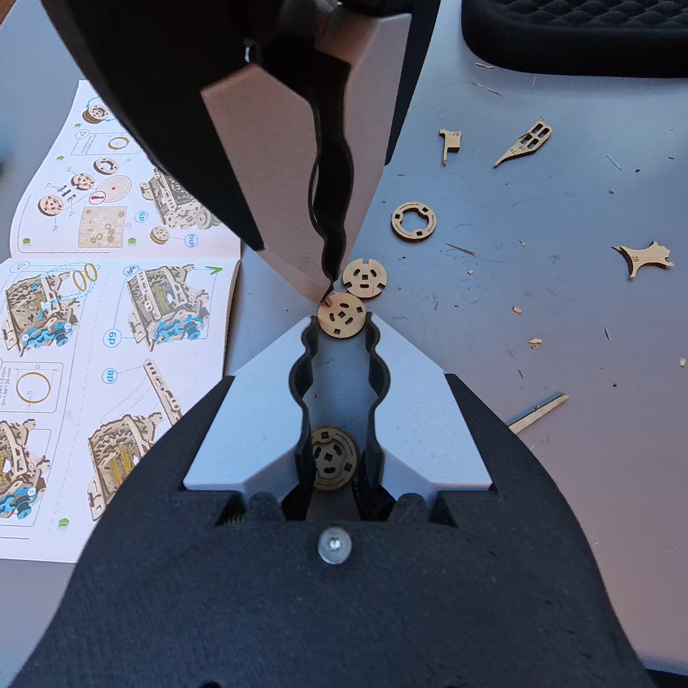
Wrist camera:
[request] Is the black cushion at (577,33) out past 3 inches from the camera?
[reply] yes
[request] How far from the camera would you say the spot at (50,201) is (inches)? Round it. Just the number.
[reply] 7
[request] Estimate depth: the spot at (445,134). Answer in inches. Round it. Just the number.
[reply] 7
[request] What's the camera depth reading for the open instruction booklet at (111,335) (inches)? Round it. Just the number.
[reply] 6
